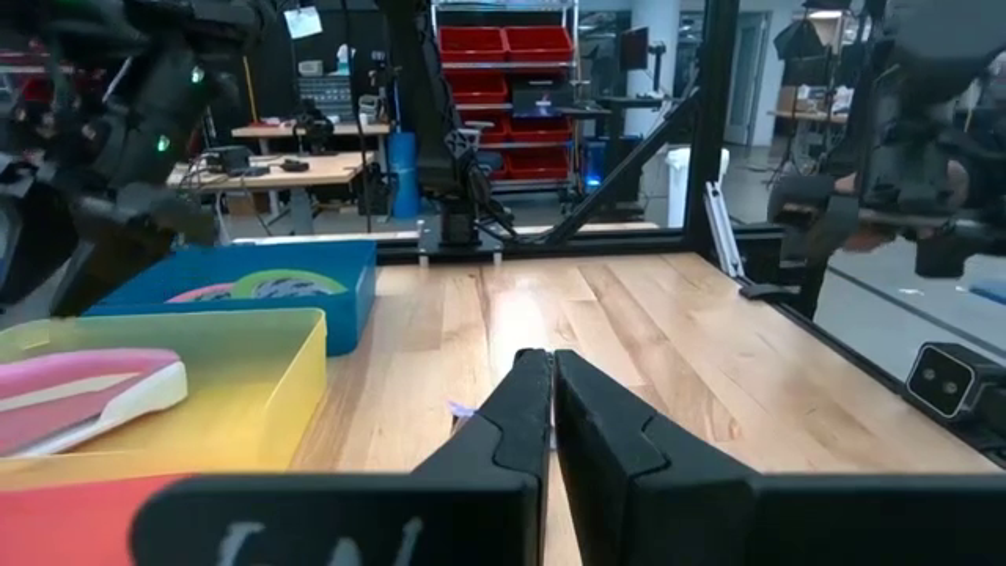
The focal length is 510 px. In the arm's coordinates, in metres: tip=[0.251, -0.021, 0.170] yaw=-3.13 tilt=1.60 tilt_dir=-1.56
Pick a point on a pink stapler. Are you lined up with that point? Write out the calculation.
Pink stapler: at (74, 393)
Where the gripper would land if it went straight down: below the picture
Gap right in the picture ~ -0.319 m
Gap up in the picture ~ 0.217 m
Picture right, in the arm's axes = (cos(yaw), sin(yaw)) = (cos(-3.13), sin(-3.13)) = (-1.000, -0.012)
Picture up, in the arm's axes = (-sin(yaw), cos(yaw)) = (0.012, -1.000)
Move = gap right * picture right + gap up * picture up = -0.319 * (-1.000, -0.012) + 0.217 * (0.012, -1.000) = (0.322, -0.213) m
New position = tip + move = (0.251, -0.021) + (0.322, -0.213) = (0.573, -0.234) m
Distance to move = sqrt(0.322**2 + (-0.213)**2) = 0.386 m
Lined up (within 0.02 m)? 0.386 >= 0.02, so no
